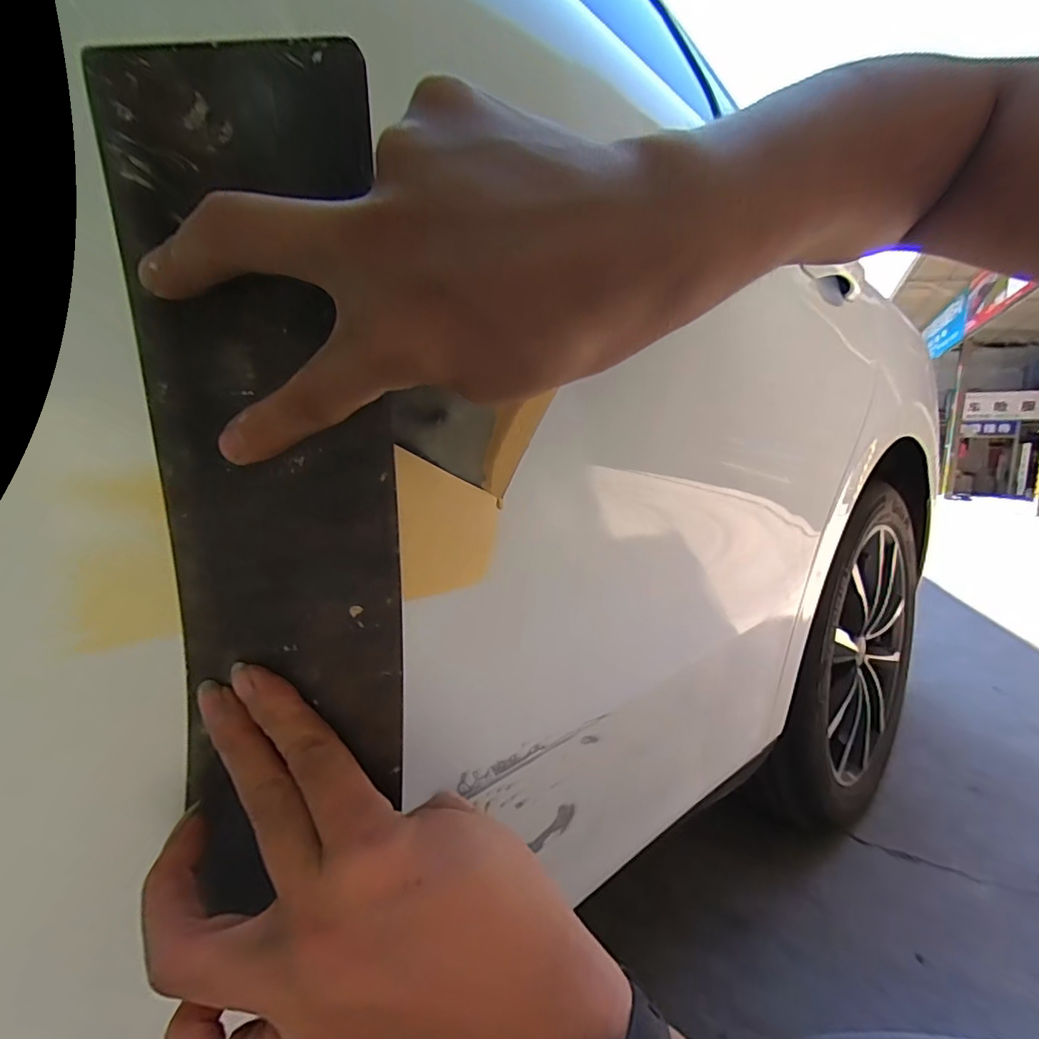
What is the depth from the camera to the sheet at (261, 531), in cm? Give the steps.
Edge pixels: (134, 44), (261, 913)
Physical span across the line of sight ≈ 32.3 cm
Span in the image = √((261 - 134)² + (913 - 44)²) = 878 px
Focal length ≈ 500 px
Depth = focal length × physical span / span in the image = 500 × 32.3 / 878 = 18.4 cm
